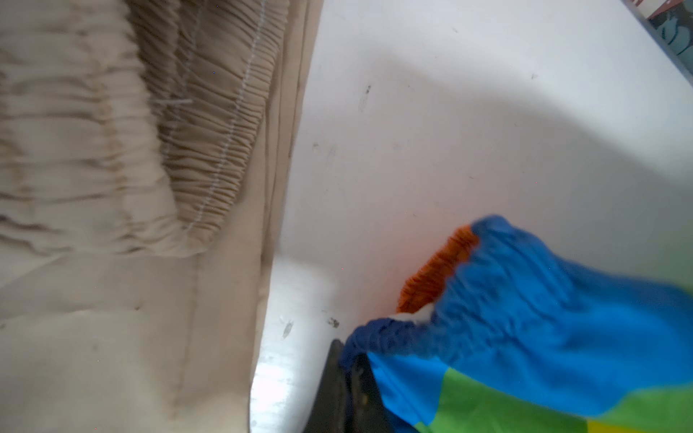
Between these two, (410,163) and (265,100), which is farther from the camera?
(410,163)

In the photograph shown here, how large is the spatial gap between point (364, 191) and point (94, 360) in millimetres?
122

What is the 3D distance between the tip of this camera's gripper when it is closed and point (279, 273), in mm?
47

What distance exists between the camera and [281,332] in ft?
0.406

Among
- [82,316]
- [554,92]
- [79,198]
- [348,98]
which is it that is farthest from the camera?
[554,92]

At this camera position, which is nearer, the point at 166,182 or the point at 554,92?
the point at 166,182

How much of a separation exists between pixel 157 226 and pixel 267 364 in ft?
0.297

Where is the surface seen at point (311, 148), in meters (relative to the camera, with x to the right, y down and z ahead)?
(-0.016, -0.029, 0.118)

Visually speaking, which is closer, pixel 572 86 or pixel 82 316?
pixel 82 316

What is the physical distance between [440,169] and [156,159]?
0.424 feet

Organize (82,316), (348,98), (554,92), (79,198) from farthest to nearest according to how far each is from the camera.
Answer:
(554,92)
(348,98)
(82,316)
(79,198)

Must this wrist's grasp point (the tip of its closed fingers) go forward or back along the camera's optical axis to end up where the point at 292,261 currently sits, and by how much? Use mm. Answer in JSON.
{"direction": "forward", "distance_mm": 27}

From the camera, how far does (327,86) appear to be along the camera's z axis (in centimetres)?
11.8

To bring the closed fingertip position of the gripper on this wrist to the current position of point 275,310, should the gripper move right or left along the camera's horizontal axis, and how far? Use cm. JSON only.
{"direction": "left", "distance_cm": 3.4}

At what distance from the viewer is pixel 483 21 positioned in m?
0.139

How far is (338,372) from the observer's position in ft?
0.246

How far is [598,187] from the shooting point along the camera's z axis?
0.179 meters

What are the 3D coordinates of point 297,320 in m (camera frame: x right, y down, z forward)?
(-0.024, 0.052, 0.126)

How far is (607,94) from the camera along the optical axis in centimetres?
17.4

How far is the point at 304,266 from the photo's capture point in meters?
0.123

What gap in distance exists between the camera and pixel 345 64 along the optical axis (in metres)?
0.119

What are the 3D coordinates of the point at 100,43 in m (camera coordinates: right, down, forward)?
(-0.054, -0.035, 0.054)

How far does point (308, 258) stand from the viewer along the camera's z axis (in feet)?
0.405

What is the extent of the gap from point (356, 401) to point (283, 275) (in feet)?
0.222

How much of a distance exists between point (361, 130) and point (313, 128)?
2.5 centimetres

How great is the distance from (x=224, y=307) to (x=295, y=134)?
0.253 ft

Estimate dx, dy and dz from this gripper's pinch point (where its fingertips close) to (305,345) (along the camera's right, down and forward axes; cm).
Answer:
(-2.0, 1.5, 3.4)
